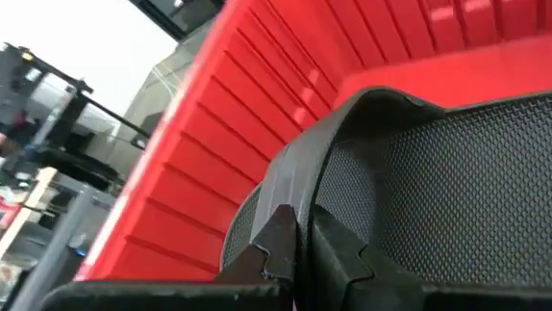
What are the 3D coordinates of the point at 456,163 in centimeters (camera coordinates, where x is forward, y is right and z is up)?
(12.6, 7.3, -0.3)

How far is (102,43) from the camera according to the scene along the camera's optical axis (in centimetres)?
424.5

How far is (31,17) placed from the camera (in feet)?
12.309

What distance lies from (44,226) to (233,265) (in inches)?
119.70

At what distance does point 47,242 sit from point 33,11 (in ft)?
9.980

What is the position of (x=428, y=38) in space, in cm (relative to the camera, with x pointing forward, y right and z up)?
(37.9, 18.3, 14.0)

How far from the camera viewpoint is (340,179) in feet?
0.493

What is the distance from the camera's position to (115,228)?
23.7 centimetres

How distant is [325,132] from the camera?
0.369ft

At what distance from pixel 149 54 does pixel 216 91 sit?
4944 mm

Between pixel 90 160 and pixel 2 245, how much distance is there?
114.0 centimetres

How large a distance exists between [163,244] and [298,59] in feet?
0.929

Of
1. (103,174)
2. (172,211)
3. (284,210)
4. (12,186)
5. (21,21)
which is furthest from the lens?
(21,21)

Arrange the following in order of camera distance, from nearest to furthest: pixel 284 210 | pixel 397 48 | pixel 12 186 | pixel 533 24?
pixel 284 210 < pixel 533 24 < pixel 397 48 < pixel 12 186

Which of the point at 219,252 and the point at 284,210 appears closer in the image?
the point at 284,210

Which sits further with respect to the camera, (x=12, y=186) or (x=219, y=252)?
(x=12, y=186)

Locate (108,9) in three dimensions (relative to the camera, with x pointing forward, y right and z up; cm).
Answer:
(429.6, -232.6, 202.4)

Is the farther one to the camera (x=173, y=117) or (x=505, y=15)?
(x=505, y=15)

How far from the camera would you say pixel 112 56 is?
4.330m

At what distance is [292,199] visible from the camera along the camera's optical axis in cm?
11.3

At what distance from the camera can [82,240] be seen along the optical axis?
252.8cm

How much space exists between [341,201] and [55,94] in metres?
3.397

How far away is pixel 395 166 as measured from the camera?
13.7cm
